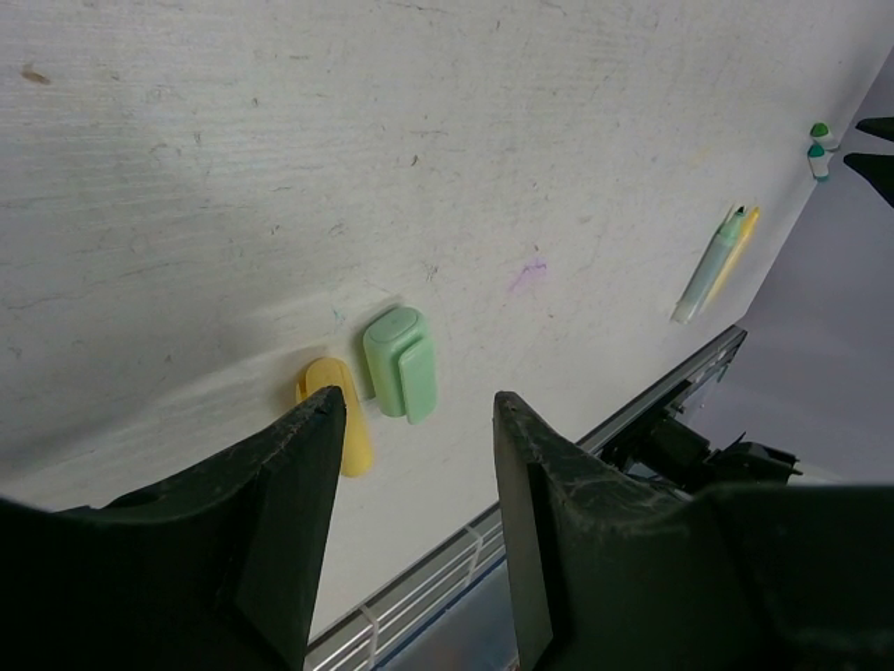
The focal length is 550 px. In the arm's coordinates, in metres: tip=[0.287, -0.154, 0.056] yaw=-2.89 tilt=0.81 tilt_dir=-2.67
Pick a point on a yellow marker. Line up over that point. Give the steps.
Yellow marker: at (327, 371)
Going straight down, the gripper lands at: (322, 331)
Gap right in the picture ≈ -0.006 m
Gap up in the picture ≈ -0.008 m
Picture right, in the arm's axes = (cos(yaw), sin(yaw)) = (cos(-2.89), sin(-2.89)) = (-0.969, -0.249)
Picture up, in the arm's axes = (-sin(yaw), cos(yaw)) = (0.249, -0.969)
Move = gap right × picture right + gap up × picture up = -0.006 × (-0.969, -0.249) + (-0.008) × (0.249, -0.969) = (0.004, 0.009) m
Goal = tip + move = (0.287, -0.154) + (0.004, 0.009) = (0.291, -0.145) m
Distance to move = √(0.004² + 0.009²) = 0.010 m
Lined up already (within 0.02 m)? 0.010 < 0.02, so yes
